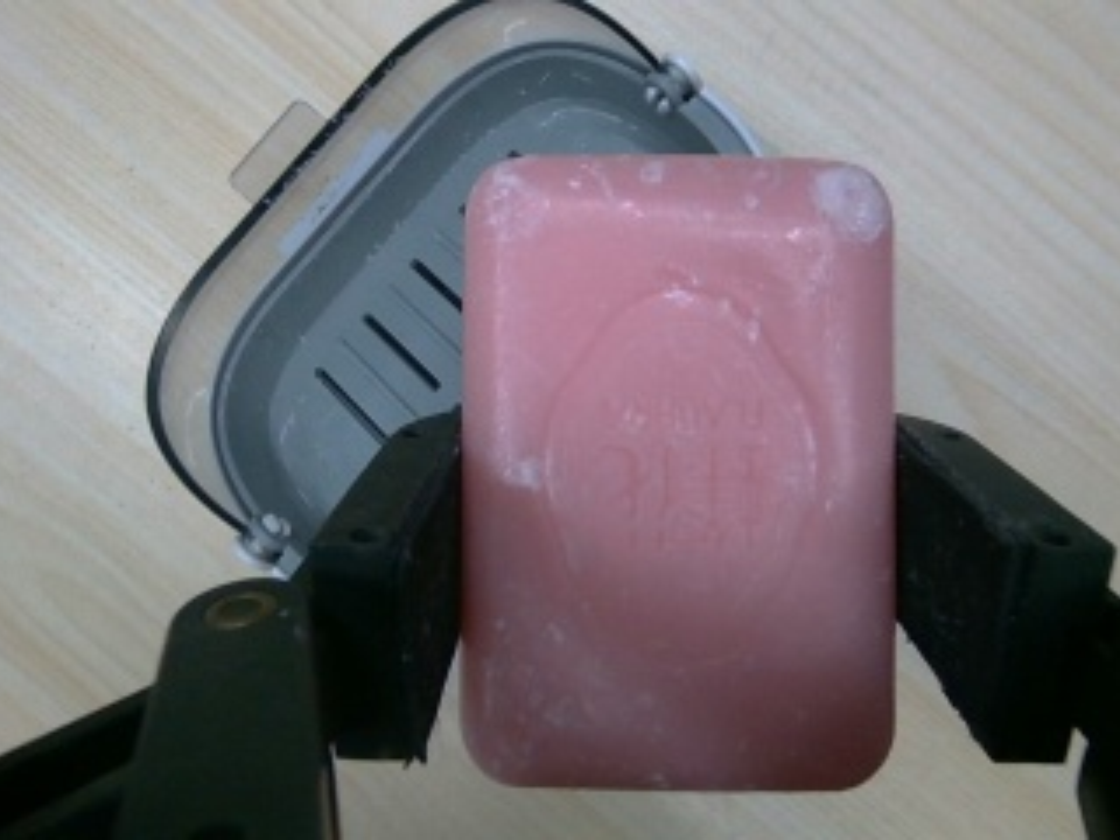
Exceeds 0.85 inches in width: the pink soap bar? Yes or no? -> Yes
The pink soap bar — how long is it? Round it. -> Around 3 inches
